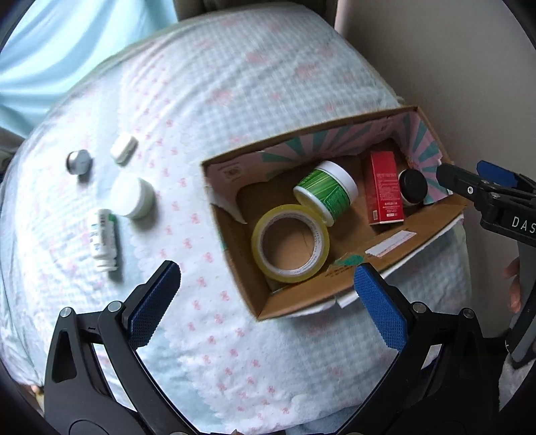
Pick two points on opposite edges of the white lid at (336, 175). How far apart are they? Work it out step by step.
True size ≈ 6.1 cm
Edges: (322, 161), (357, 196)
Apparent size = √((357 − 322)² + (196 − 161)²) = 49 px
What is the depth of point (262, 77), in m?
0.34
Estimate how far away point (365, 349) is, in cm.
23.6
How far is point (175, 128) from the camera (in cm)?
32.0
